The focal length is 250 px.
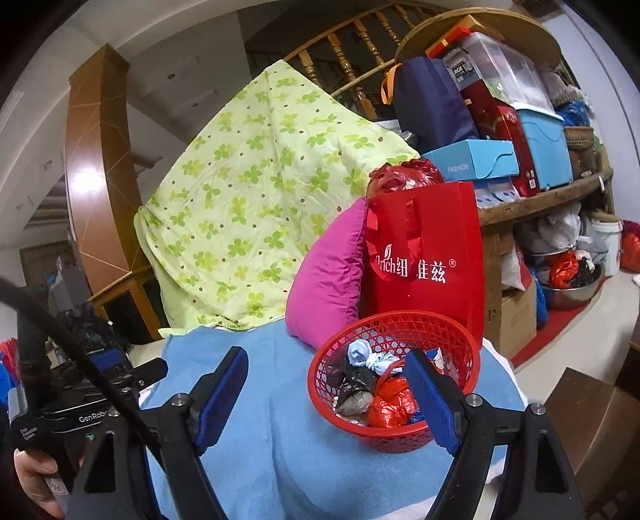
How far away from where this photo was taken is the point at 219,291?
1.128 metres

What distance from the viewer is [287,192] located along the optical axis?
1.028 meters

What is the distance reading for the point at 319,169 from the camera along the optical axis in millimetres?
859

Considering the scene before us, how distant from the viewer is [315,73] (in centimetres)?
115.0

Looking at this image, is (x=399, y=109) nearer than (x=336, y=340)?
No

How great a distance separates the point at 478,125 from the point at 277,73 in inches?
45.97

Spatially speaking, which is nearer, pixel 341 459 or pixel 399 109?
pixel 341 459

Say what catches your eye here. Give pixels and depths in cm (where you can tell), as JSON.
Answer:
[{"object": "black bag", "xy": [354, 380], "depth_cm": 31.0}, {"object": "red mesh basket", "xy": [338, 352]}, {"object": "blue blanket", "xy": [276, 440], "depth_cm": 37.7}, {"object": "red bag", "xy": [390, 404], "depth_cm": 26.1}, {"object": "light blue knotted bag", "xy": [366, 356], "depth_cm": 31.9}]

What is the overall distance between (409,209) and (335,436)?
0.425 meters

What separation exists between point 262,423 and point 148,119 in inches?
144.05

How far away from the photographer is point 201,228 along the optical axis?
3.894ft

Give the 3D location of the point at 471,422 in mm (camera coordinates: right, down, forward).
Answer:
(54, 51, 67)

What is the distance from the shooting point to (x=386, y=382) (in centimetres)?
28.2

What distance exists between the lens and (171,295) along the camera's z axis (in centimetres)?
120.8

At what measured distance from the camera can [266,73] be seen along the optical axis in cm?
106.7

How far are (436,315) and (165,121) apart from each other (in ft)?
13.004

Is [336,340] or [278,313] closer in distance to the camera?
[336,340]

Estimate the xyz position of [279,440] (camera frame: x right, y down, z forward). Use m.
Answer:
(-0.081, 0.290, 0.377)
